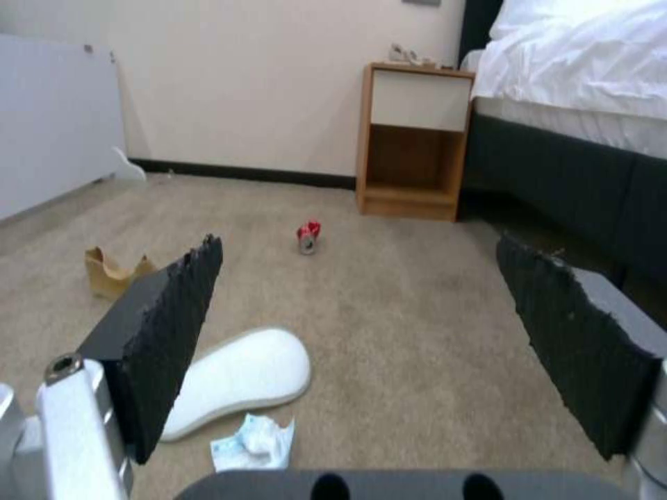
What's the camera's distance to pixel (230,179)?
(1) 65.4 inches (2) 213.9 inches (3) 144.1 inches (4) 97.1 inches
(1)

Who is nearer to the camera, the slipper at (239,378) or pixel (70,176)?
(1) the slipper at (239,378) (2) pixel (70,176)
(1)

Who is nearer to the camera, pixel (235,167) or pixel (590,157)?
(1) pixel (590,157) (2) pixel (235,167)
(1)

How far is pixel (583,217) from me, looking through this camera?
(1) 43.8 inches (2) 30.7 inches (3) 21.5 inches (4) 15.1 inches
(2)

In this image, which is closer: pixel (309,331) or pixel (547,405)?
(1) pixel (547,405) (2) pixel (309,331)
(1)

